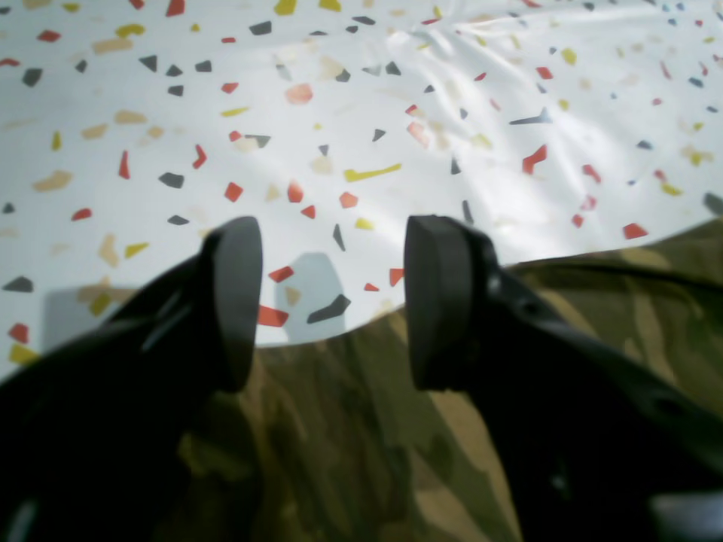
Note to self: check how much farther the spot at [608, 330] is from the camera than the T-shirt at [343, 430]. 30 mm
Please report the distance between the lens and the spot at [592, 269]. 190 mm
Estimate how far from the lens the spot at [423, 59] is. 229 mm
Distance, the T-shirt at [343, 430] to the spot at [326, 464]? 13 mm
